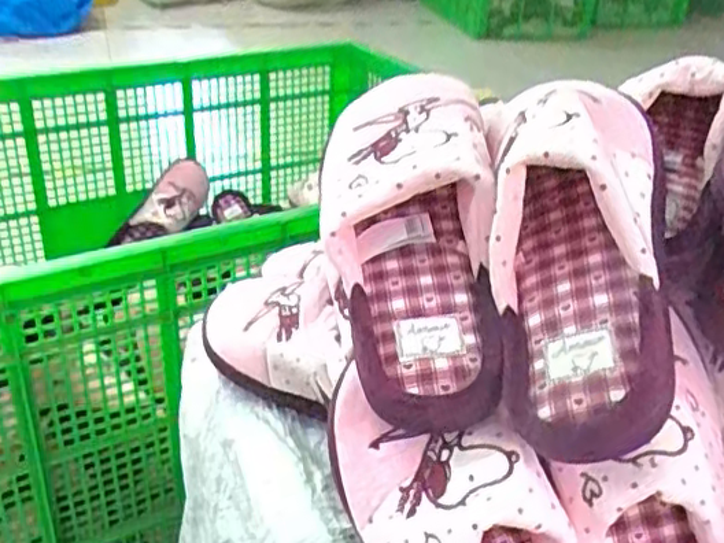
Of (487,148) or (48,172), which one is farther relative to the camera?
(48,172)

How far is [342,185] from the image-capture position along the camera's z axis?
16.69 inches

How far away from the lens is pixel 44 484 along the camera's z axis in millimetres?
838

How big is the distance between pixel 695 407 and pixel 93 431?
66.0cm

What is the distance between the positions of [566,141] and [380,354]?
14.0 centimetres

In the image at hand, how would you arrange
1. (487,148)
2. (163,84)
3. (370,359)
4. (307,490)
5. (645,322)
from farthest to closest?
(163,84) → (307,490) → (487,148) → (370,359) → (645,322)

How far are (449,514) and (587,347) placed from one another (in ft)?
0.331

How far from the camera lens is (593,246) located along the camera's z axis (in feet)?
1.307

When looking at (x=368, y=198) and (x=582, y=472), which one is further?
(x=368, y=198)

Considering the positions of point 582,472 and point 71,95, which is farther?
point 71,95

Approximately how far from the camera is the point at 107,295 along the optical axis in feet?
2.551

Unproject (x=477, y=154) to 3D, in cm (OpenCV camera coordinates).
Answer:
(6.2, -6.3, 41.5)

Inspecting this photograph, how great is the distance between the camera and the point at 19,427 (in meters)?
0.793

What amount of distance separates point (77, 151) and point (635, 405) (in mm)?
1204

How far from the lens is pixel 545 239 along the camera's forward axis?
0.418 metres

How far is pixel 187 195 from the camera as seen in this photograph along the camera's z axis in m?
1.403

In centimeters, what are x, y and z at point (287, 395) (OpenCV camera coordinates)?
(-5.5, 9.1, 57.0)

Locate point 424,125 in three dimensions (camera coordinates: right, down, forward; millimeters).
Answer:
(36, -85, 449)

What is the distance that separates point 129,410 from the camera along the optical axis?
871 mm

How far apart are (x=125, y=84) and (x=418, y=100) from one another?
96.3 cm

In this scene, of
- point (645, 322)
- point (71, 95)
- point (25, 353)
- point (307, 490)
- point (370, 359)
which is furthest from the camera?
point (71, 95)

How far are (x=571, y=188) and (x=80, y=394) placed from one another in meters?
0.601

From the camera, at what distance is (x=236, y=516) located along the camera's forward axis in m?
0.546
